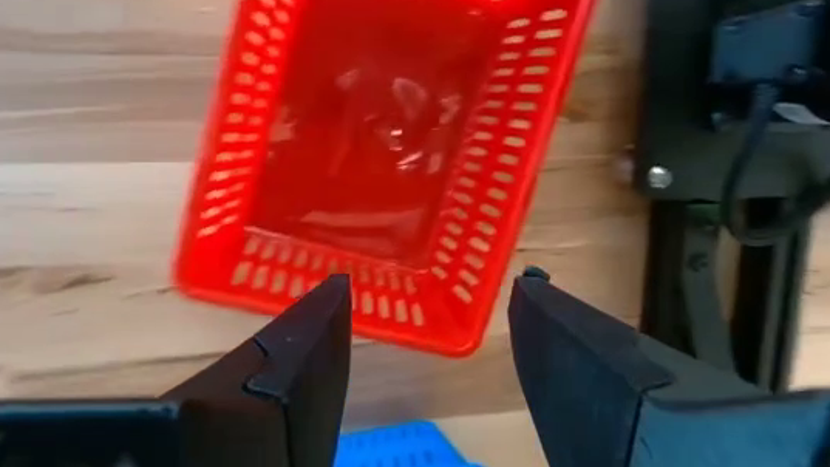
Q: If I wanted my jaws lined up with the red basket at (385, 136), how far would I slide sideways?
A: 11 mm left
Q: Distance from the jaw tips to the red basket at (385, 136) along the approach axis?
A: 131 mm
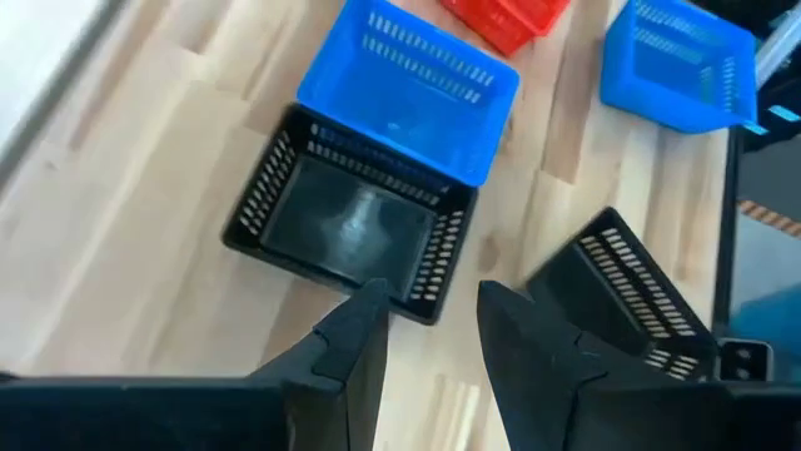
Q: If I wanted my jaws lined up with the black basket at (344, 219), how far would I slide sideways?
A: 60 mm left
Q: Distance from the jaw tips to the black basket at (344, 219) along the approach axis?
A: 224 mm
